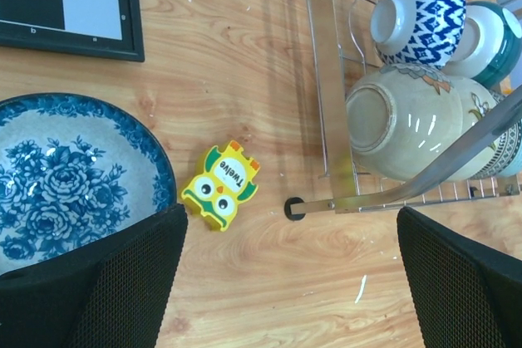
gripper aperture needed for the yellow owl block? Just about 5.1 cm.
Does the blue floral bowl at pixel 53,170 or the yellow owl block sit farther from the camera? The yellow owl block is the more distant one.
